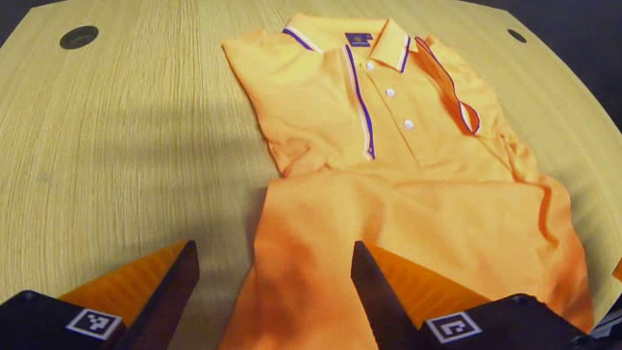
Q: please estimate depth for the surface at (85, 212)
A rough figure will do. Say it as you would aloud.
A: one hundred ninety-eight millimetres
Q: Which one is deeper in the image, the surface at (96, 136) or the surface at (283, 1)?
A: the surface at (283, 1)
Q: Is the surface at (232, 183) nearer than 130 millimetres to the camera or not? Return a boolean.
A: false
